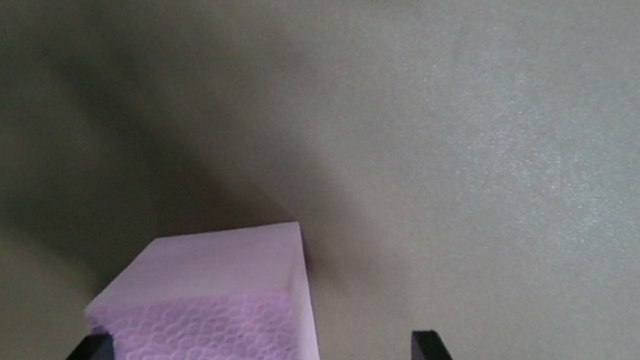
**The pink block at (211,350) sideways from the fingers: how far?**
Left by 1.3 cm.

**How far does the camera sit from the pink block at (211,350)?**
13.7 cm.

